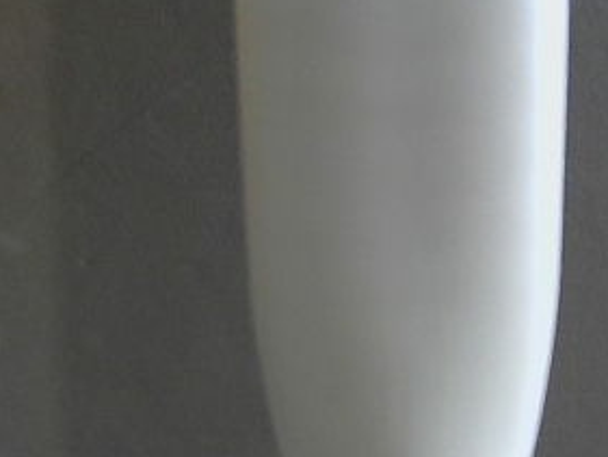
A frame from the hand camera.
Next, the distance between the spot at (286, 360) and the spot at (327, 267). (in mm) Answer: 13 millimeters
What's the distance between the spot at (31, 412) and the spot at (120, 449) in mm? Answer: 23 millimeters
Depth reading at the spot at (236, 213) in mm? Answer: 238 millimeters
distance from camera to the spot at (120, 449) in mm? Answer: 249 millimeters
